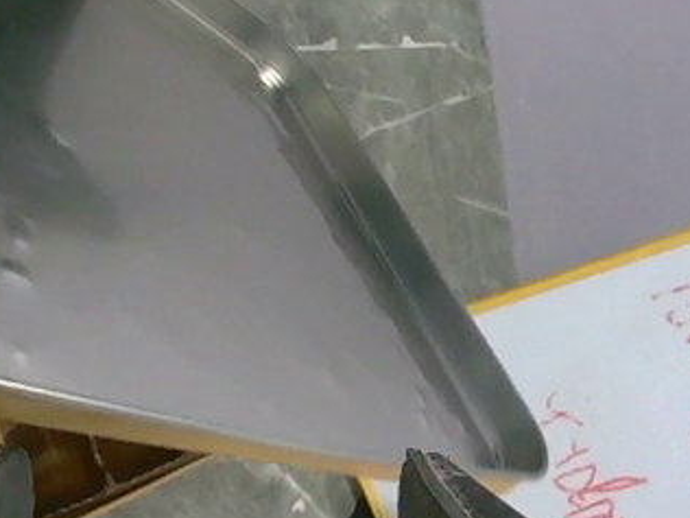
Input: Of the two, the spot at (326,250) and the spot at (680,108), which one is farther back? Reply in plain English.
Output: Of the spot at (326,250) and the spot at (680,108), the more remote from the camera is the spot at (680,108).
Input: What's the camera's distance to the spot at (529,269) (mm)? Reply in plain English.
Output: The camera sees the spot at (529,269) at a depth of 718 mm.
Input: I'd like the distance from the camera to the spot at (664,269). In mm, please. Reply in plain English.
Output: The distance between the camera and the spot at (664,269) comes out to 505 mm.
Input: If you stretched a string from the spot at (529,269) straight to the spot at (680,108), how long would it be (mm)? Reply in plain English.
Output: Between the spot at (529,269) and the spot at (680,108), the distance is 152 mm.
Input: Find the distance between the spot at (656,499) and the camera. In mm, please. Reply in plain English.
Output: The range from the camera to the spot at (656,499) is 549 mm.
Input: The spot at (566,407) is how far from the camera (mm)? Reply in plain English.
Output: In this image, the depth of the spot at (566,407) is roughly 532 mm.
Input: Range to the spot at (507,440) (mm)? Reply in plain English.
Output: The spot at (507,440) sits 250 mm from the camera.
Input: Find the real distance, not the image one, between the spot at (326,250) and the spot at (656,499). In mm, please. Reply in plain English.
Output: Measured point to point, the spot at (326,250) and the spot at (656,499) are 364 mm apart.
